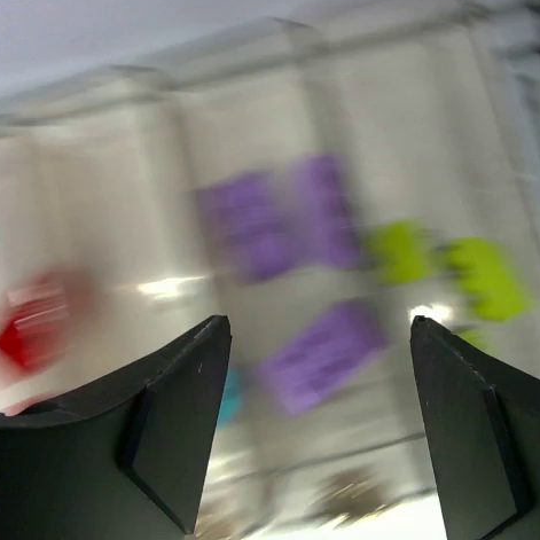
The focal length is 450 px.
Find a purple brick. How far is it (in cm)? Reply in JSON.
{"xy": [315, 362], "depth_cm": 22.4}
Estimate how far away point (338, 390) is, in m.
0.263
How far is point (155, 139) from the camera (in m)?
0.282
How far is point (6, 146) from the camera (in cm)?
29.2
